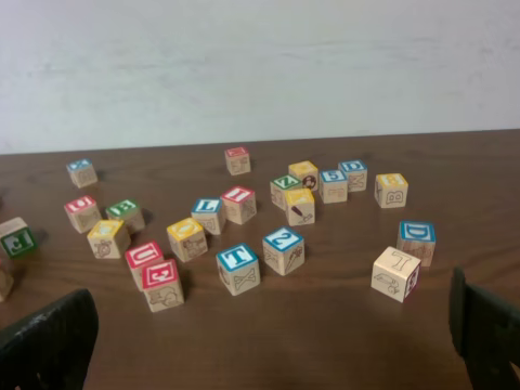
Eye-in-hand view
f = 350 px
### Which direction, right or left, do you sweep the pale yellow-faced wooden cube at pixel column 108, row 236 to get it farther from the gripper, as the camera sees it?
Left.

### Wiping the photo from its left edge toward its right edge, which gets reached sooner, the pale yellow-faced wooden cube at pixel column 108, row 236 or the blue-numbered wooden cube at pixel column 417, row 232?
The pale yellow-faced wooden cube.

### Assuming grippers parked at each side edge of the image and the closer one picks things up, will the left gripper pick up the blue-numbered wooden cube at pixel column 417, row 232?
No.

